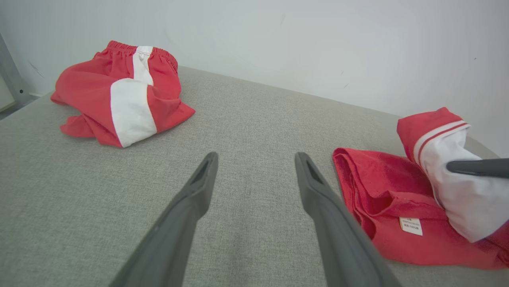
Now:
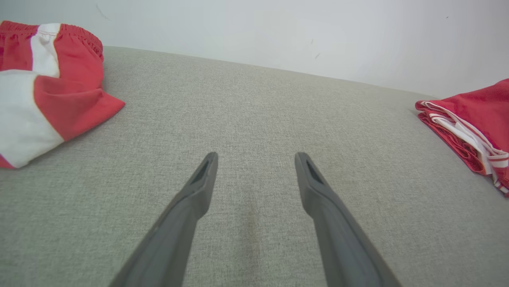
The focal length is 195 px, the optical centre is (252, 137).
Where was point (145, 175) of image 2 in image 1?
hidden
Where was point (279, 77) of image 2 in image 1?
[312, 102]
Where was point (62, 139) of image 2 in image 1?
[156, 131]
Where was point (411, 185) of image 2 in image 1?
hidden
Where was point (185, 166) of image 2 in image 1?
[240, 162]
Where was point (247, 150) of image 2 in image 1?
[286, 157]
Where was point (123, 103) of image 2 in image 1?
[194, 111]
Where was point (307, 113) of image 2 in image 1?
[336, 134]
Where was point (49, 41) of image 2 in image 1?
[143, 59]
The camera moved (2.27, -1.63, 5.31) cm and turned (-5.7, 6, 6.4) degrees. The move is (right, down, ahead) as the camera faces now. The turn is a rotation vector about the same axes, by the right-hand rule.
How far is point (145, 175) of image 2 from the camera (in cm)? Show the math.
In image 1: hidden, so can't triangulate
Depth by eye ≈ 15.7 cm
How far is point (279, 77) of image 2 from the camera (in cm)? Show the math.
In image 1: (312, 102)
Lens distortion: small
With the camera's turn undone = (312, 102) rotated by (5.7, -6, -6.4) degrees = (286, 77)
Parallax in x = 286 - 279 = 7 px, too small to triangulate
Depth by eye ≈ 35.5 cm
